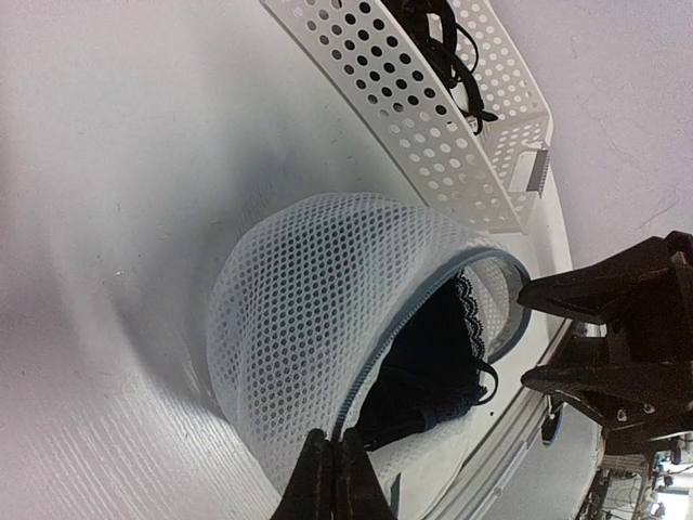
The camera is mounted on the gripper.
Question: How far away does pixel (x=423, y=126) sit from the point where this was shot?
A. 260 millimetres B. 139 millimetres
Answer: A. 260 millimetres

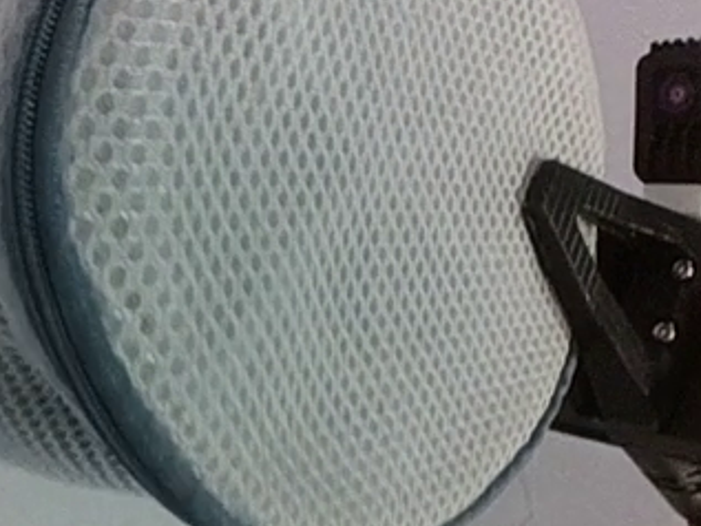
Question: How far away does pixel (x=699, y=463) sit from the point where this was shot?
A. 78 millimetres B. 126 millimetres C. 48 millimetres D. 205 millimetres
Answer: D. 205 millimetres

